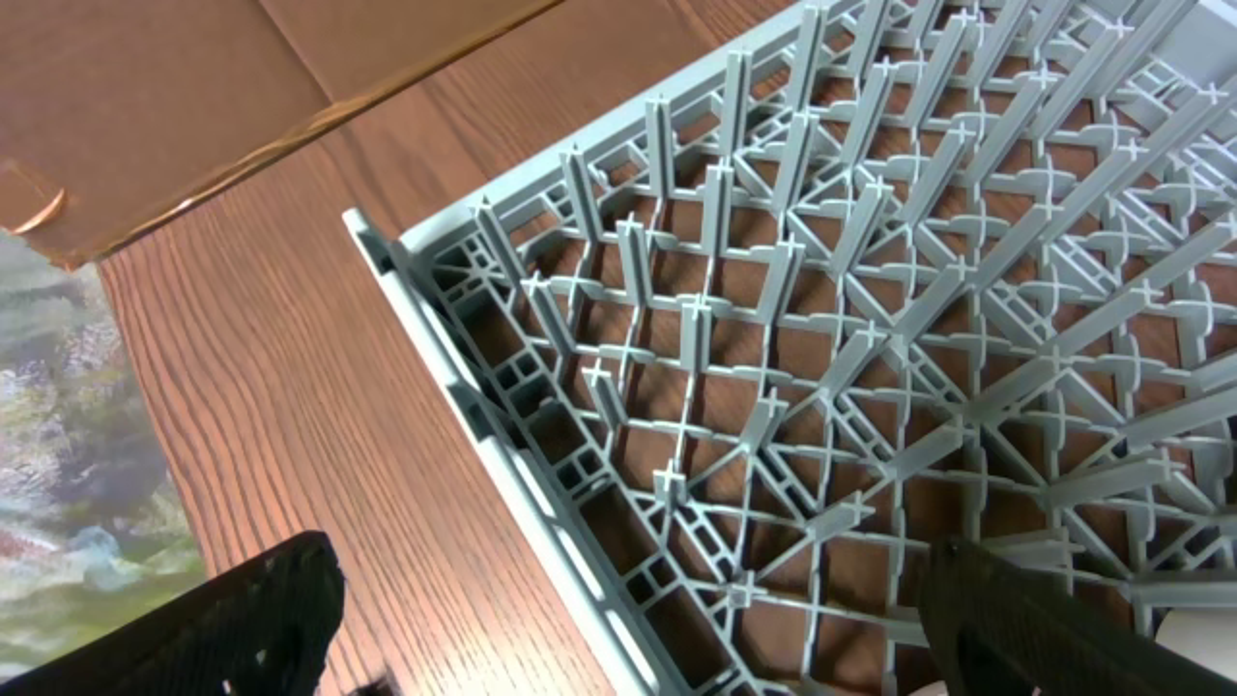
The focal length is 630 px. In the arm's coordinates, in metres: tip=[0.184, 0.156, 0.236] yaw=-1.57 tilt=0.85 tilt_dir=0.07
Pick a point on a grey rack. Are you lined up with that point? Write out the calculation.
Grey rack: at (1040, 290)
Spot straight below the gripper: (652, 597)
Offset right in the picture ≈ 0.219 m
Offset up in the picture ≈ 0.161 m
Picture right, in the arm's axes = (cos(yaw), sin(yaw)) = (cos(-1.57), sin(-1.57)) = (0.001, -1.000)
Picture up, in the arm's axes = (-sin(yaw), cos(yaw)) = (1.000, 0.001)
Move = offset right × picture right + offset up × picture up = 0.219 × (0.001, -1.000) + 0.161 × (1.000, 0.001) = (0.161, -0.219) m
Goal = tip + move = (0.184, 0.156) + (0.161, -0.219) = (0.345, -0.063) m
Length of the move = √(0.161² + (-0.219)²) = 0.272 m
Lined up (within 0.02 m)? 0.272 ≥ 0.02, so no
